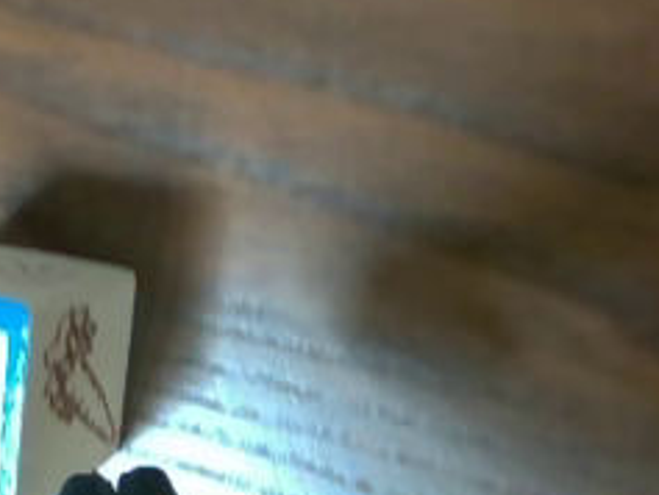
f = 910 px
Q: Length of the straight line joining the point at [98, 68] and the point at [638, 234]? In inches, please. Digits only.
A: 2.9
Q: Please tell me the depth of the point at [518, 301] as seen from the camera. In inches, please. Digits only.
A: 4.8
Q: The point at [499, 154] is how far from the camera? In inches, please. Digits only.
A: 4.7
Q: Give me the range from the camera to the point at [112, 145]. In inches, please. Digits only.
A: 5.2
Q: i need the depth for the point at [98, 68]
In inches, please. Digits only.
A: 5.2
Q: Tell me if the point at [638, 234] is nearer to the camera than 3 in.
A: no
